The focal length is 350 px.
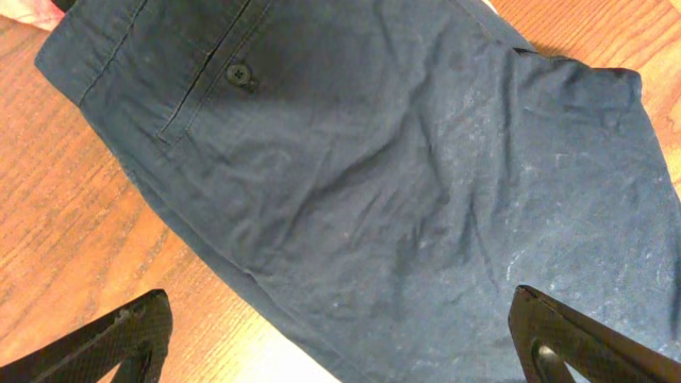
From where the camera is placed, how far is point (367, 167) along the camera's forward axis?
0.247 metres

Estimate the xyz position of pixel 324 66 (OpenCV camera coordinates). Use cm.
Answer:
(-0.9, -8.5, 23.8)

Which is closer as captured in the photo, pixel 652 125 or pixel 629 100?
pixel 629 100

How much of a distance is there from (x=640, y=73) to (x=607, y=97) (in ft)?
0.216

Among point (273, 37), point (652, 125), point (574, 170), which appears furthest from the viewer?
point (652, 125)

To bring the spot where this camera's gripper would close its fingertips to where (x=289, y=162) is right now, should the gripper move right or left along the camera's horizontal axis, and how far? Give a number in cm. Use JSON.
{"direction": "left", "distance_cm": 3.3}

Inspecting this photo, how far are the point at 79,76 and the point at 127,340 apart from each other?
0.746ft

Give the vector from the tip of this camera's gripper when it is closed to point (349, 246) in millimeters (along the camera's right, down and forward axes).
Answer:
(9, 6, 154)

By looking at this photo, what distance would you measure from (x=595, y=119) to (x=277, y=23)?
24.0 cm

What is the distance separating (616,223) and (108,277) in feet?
1.249

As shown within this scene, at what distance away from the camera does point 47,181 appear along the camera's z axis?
9.82 inches

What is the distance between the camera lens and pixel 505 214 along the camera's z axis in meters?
0.251

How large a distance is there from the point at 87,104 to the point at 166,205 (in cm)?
8.7

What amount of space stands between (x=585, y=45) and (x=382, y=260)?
0.244 m

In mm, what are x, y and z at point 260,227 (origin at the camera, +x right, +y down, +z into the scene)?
(-55, 26, 245)

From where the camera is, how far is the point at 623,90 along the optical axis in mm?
255

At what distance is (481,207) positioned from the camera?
0.820ft

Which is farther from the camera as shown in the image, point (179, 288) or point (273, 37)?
point (179, 288)

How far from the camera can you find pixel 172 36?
0.228m

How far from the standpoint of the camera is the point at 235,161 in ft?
0.800

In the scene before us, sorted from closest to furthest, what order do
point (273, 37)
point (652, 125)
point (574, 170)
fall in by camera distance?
point (273, 37) → point (574, 170) → point (652, 125)

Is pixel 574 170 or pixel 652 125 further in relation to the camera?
pixel 652 125

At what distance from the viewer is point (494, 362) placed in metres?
0.266

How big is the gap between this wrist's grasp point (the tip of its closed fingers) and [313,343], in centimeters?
18.2

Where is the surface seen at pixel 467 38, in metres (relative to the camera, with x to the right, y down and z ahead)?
(0.092, -0.106, 0.241)

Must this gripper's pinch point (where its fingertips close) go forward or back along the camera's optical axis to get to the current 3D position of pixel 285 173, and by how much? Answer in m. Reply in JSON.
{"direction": "forward", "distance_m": 0.151}

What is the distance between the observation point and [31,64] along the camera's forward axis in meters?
0.249
